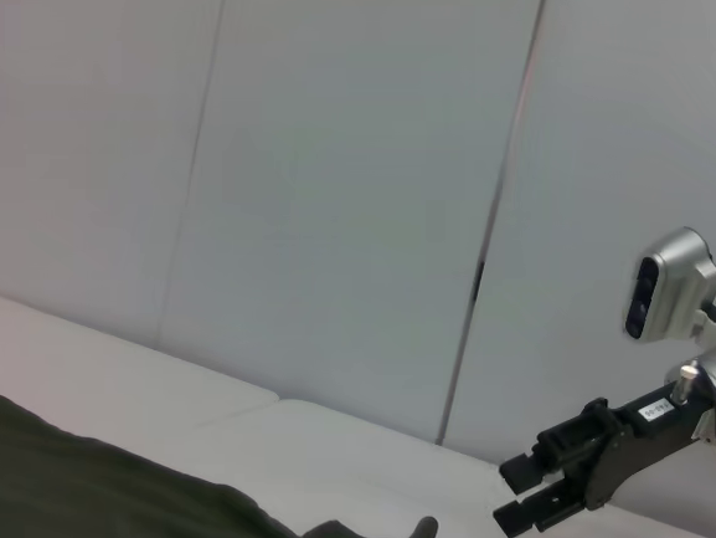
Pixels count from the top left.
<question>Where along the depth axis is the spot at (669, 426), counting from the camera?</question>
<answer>The z-distance from the camera to the spot at (669, 426) is 51.9 centimeters.</answer>
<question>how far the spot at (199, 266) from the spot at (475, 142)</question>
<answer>The spot at (475, 142) lies at a distance from the spot at (199, 266) of about 37.5 centimeters.</answer>
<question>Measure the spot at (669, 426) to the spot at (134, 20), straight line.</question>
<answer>The real-world distance between the spot at (669, 426) and the spot at (134, 20) is approximately 79.8 centimeters.</answer>
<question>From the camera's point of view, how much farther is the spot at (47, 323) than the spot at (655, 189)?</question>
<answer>The distance from the camera to the spot at (47, 323) exceeds that to the spot at (655, 189) by 21.5 centimeters.</answer>
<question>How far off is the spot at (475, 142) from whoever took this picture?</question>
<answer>The distance between the lens and the spot at (475, 142) is 81.3 centimeters.</answer>
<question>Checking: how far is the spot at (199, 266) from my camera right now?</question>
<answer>The z-distance from the camera to the spot at (199, 266) is 94.4 centimeters.</answer>
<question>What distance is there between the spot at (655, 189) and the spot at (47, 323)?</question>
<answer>A string stretched from the spot at (655, 189) to the spot at (47, 323) would measure 73.6 centimeters.</answer>
